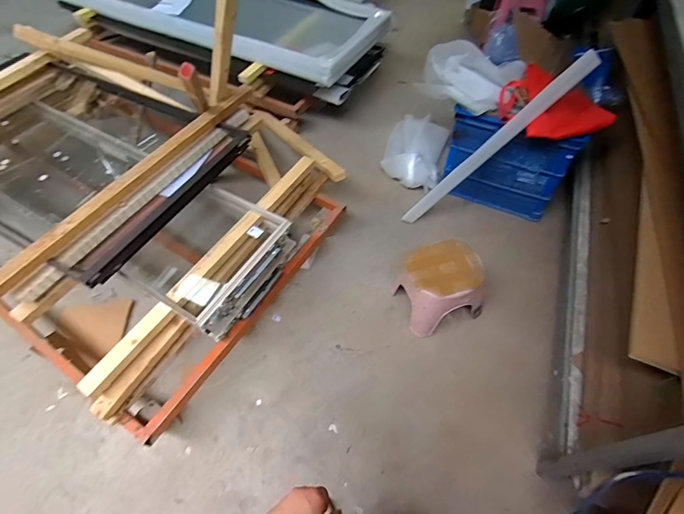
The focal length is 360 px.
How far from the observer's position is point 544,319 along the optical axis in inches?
59.56

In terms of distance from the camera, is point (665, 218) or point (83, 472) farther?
point (83, 472)

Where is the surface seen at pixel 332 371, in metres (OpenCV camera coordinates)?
(-0.041, 0.483, 1.538)

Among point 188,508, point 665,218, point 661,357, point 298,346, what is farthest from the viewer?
point 298,346

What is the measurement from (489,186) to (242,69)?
148.1cm

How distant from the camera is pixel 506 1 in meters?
2.177

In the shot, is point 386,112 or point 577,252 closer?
point 577,252

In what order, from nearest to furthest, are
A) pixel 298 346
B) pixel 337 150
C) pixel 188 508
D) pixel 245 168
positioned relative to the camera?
pixel 188 508
pixel 298 346
pixel 245 168
pixel 337 150

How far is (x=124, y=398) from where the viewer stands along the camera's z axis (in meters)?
1.150

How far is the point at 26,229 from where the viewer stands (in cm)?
158.4

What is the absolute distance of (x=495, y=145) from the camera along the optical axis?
1.553 metres

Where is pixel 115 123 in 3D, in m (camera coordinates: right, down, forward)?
(-1.434, -0.846, 2.298)

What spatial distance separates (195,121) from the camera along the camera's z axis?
1.423m

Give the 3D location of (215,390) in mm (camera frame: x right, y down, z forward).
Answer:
(-504, 531, 1443)

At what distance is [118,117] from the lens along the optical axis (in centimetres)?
229.7

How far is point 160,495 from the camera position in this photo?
4.137ft

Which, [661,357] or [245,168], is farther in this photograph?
[245,168]

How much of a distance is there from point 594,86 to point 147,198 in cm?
196.3

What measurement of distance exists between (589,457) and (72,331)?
1.983m

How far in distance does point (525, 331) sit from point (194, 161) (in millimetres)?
1519

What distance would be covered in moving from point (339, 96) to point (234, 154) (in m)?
0.903

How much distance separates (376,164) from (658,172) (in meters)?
1.393

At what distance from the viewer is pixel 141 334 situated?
45.46 inches
